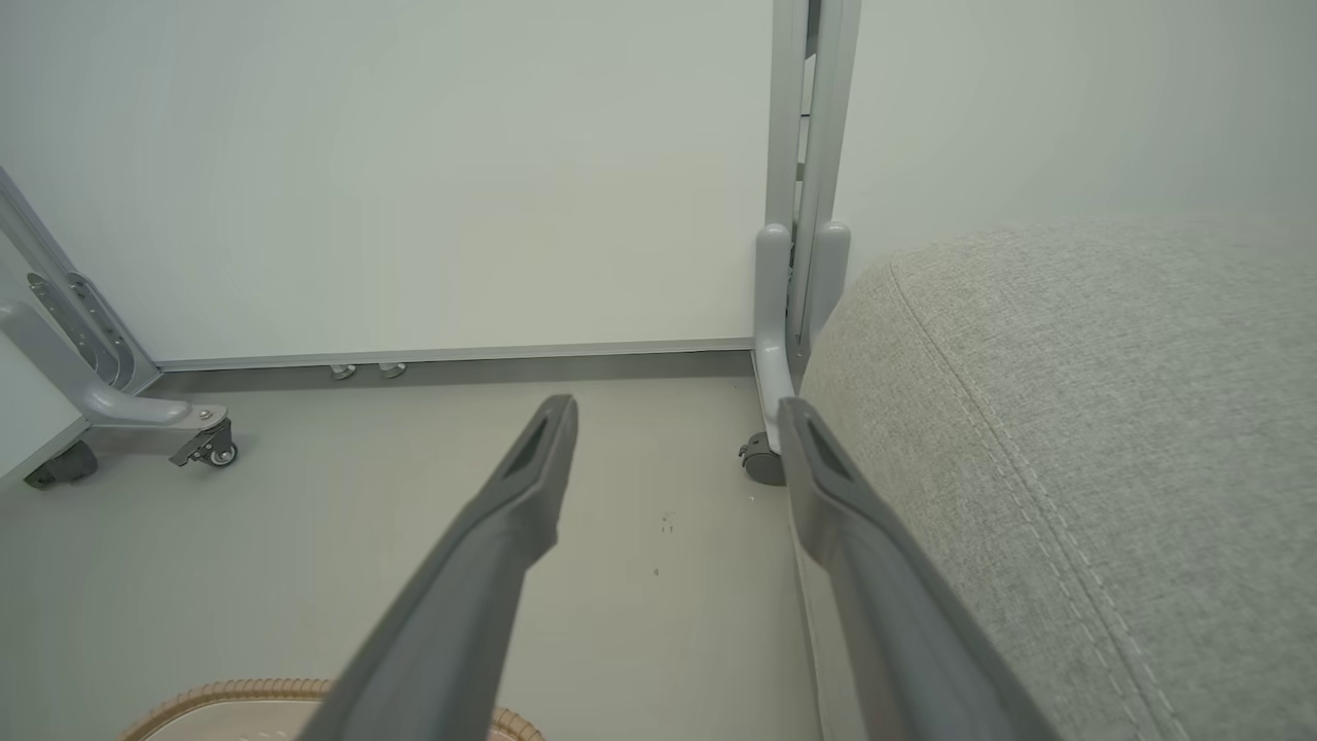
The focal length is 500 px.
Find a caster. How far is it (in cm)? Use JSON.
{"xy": [761, 461], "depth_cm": 55.9}
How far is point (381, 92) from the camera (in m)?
0.52
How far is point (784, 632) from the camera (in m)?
0.44
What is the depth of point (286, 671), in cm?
45.6
